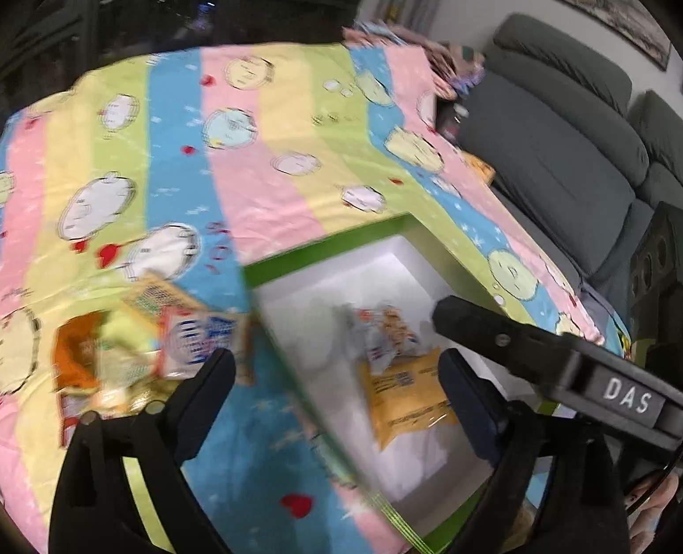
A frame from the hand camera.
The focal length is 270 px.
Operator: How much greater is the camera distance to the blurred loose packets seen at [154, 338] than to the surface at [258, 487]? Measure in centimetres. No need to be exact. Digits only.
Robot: 6
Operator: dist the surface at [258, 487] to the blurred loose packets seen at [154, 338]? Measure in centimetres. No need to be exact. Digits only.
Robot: 18
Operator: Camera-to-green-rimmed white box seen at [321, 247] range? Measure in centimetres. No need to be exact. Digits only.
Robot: 26
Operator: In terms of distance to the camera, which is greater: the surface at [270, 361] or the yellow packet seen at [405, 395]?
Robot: surface at [270, 361]
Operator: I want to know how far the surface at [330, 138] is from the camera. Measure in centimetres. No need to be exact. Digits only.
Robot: 54
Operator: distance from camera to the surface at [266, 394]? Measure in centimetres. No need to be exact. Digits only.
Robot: 22
